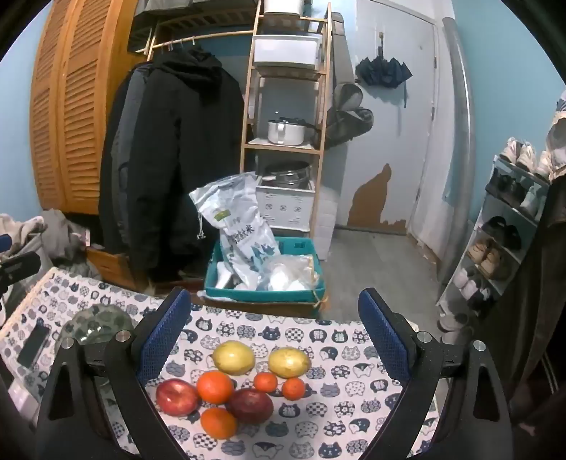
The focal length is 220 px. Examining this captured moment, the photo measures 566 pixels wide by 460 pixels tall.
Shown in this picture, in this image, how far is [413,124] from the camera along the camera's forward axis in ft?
4.41

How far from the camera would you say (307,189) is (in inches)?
34.55

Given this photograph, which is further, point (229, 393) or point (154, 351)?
point (229, 393)

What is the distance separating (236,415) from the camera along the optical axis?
25.8 centimetres

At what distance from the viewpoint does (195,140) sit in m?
0.61

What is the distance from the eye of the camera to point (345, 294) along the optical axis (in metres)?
1.13

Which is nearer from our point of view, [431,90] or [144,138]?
[144,138]

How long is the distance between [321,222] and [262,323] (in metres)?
0.85

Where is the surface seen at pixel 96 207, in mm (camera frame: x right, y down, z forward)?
(-802, -97, 705)

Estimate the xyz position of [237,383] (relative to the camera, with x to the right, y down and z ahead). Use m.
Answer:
(-0.084, 0.297, 0.347)

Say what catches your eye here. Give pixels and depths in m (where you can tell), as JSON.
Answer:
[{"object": "cat-print tablecloth", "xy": [339, 422]}, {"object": "bright red apple", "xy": [176, 397], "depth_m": 0.245}, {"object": "dark red apple", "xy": [250, 405], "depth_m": 0.270}]

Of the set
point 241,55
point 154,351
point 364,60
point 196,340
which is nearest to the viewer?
point 154,351

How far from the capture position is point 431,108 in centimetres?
125.8

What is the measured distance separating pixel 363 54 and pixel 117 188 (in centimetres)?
163.1

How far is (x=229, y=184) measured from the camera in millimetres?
647

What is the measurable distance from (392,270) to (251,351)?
1243mm

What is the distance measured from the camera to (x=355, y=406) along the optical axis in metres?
0.31

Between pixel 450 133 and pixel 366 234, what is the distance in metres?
1.09
